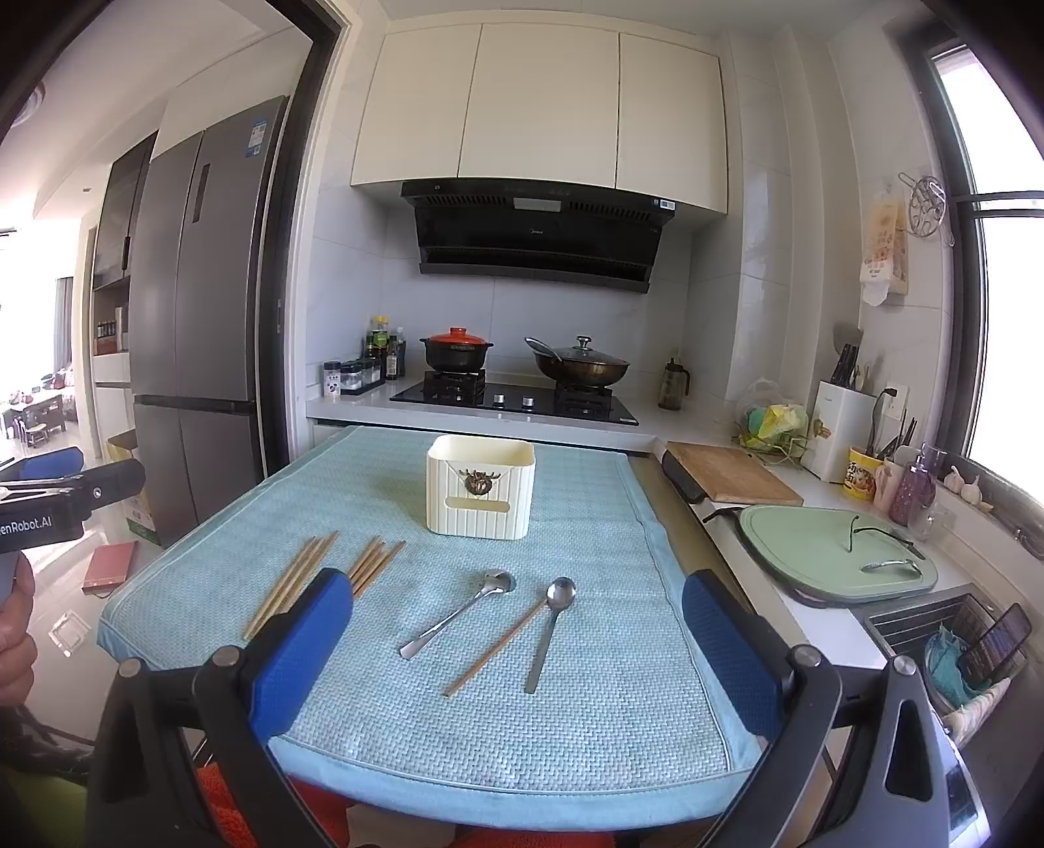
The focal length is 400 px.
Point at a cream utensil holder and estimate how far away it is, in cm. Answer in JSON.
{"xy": [480, 486], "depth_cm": 58.4}
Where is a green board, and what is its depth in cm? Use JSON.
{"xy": [836, 555], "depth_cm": 45.0}
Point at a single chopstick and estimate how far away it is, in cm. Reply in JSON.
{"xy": [496, 646], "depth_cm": 39.7}
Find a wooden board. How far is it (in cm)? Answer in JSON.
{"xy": [731, 473], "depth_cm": 74.1}
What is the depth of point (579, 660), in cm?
38.7
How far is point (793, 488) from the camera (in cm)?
74.3
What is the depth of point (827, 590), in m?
0.368
